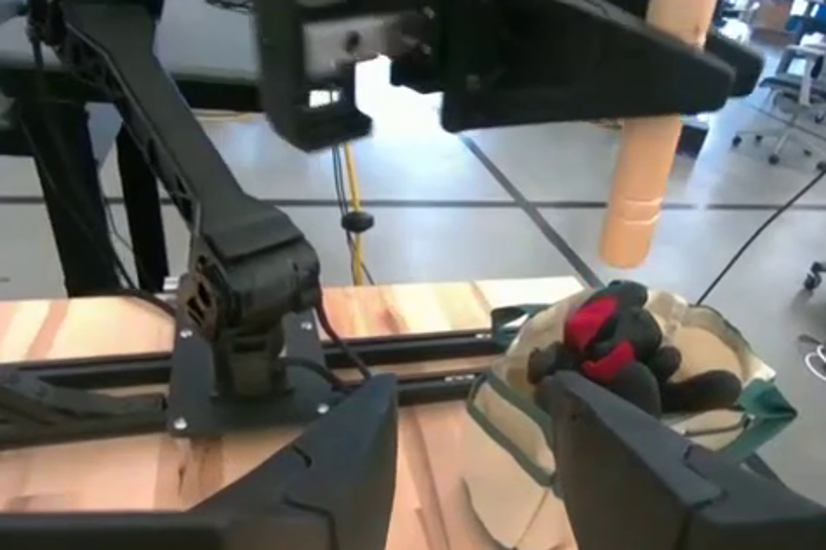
claw alignment to the wooden handle at x=628, y=223:
Right 5.6 cm, up 1.4 cm.
the bag at x=508, y=469 forward distance from tips along the gripper's pointing direction:
20.8 cm.
vertical TCP jog to the bag at x=508, y=469 in wrist frame:
Down 17.7 cm.
forward reach from the gripper tips to the wooden handle at x=628, y=223:
8.7 cm.
side offset from the fingertips to the bag at x=508, y=469:
Right 4.3 cm.
